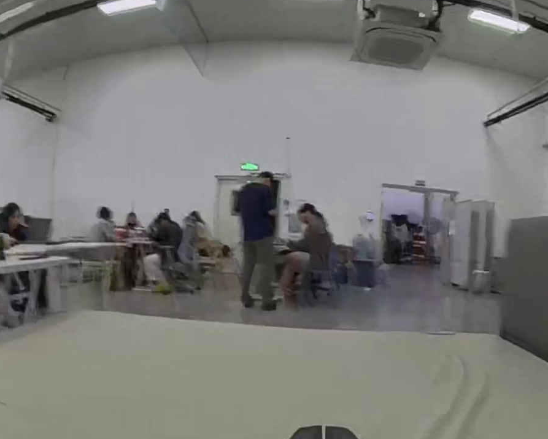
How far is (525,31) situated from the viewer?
5028 mm

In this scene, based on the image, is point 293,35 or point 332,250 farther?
point 293,35

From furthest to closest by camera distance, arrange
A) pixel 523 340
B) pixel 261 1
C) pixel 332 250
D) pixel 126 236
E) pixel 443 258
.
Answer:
pixel 443 258 → pixel 261 1 → pixel 126 236 → pixel 332 250 → pixel 523 340

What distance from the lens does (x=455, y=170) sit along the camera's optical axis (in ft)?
22.965

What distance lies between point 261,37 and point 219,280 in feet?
17.670

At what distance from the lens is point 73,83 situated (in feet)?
25.851

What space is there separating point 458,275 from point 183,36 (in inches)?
286.05

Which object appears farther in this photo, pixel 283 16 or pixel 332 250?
pixel 283 16

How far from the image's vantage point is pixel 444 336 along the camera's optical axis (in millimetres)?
1237

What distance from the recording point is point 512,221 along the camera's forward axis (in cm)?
121.3

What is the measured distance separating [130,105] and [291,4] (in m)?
4.221

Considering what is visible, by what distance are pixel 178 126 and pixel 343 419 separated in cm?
773.6

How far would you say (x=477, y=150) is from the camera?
274.06 inches

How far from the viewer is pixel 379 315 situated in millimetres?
4021

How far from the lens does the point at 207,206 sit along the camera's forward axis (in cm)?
745.8

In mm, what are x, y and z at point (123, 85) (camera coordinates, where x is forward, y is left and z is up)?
(7737, 3664, 3318)

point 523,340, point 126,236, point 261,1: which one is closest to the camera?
point 523,340

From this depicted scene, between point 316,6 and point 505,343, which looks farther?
point 316,6

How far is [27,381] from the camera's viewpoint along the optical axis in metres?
0.692

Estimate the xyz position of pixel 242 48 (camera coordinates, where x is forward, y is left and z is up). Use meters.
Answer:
(7.528, 0.801, 3.948)

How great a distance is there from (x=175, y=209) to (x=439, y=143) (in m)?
5.944

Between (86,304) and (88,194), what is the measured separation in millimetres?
4656

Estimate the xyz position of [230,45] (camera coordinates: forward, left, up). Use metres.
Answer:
(7.553, 1.089, 4.052)
